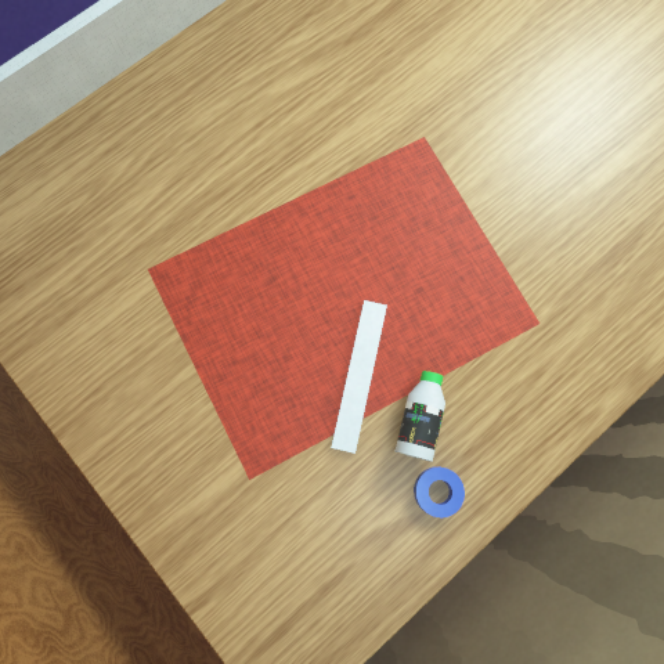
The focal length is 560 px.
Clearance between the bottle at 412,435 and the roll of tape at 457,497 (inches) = 0.4
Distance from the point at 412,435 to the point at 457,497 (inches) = 4.2
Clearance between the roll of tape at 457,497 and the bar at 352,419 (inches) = 3.6
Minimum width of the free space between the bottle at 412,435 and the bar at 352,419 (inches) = 2.1
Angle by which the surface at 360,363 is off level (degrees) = 0
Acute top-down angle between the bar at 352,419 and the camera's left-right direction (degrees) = 77
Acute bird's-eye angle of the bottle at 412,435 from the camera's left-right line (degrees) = 75
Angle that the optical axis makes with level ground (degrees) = 78
